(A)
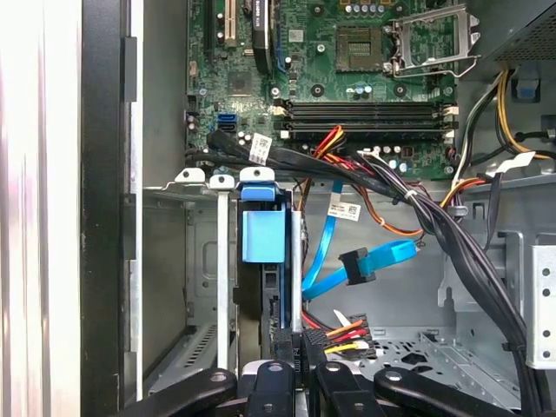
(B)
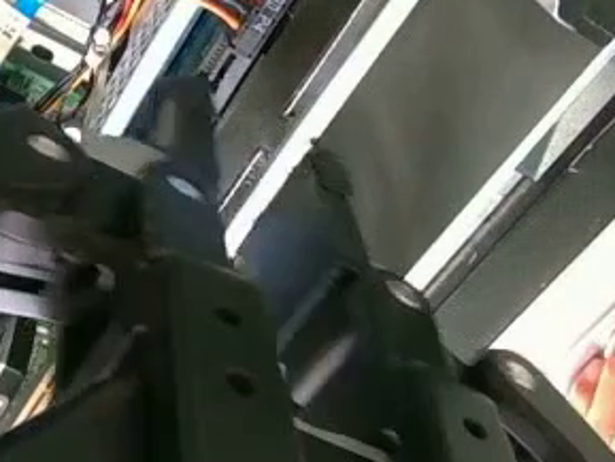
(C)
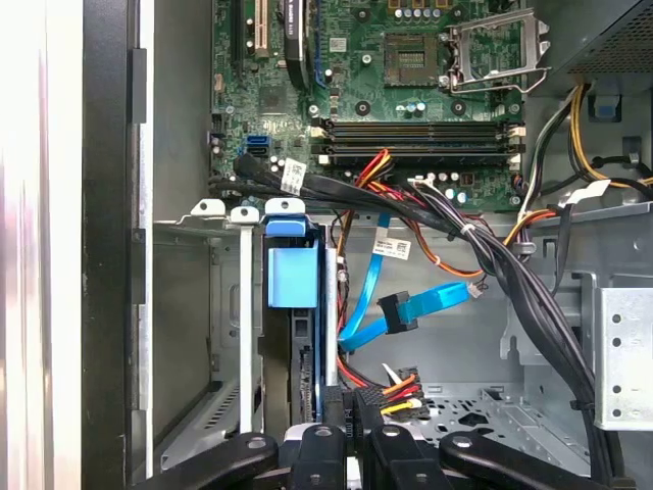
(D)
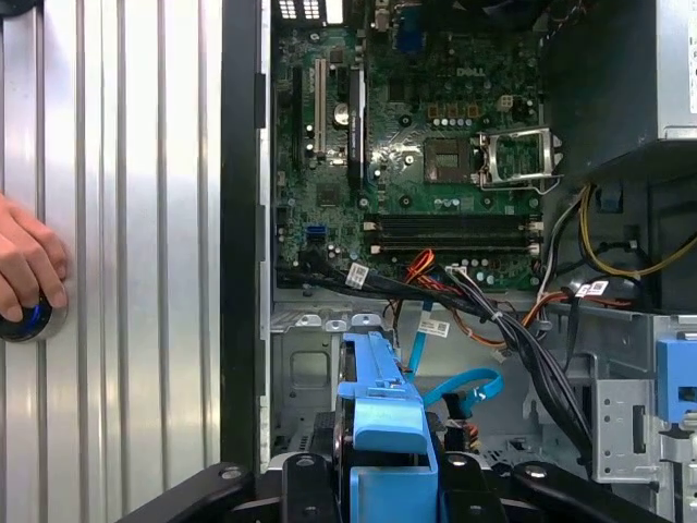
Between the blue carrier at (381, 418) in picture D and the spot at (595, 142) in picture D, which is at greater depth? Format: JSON {"value": "spot at (595, 142) in picture D"}
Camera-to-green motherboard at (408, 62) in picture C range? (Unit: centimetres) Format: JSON {"value_cm": 31.7}
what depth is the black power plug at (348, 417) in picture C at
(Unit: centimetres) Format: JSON {"value_cm": 14.3}
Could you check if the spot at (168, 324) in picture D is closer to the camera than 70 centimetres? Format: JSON {"value": true}
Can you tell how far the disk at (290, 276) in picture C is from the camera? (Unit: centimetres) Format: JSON {"value_cm": 17.8}
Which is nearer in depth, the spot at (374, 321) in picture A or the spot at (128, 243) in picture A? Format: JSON {"value": "spot at (128, 243) in picture A"}
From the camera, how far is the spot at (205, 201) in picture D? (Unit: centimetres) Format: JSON {"value_cm": 41.7}
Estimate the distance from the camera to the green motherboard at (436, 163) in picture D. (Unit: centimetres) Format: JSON {"value_cm": 39.8}
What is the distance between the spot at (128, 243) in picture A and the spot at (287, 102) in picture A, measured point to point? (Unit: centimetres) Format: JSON {"value_cm": 19.3}
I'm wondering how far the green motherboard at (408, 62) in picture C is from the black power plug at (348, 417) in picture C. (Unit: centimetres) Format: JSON {"value_cm": 27.6}
